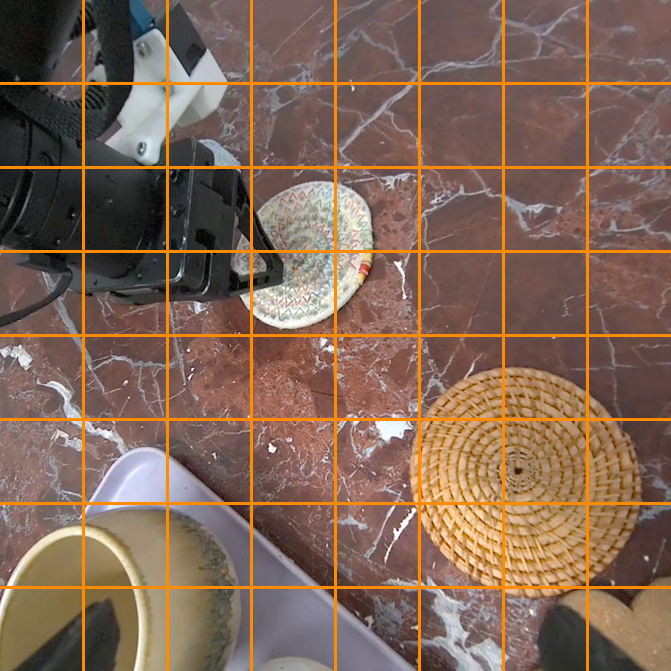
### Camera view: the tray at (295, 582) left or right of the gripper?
Pretty sure it's left.

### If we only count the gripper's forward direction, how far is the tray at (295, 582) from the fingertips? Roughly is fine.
Around 11 centimetres forward.

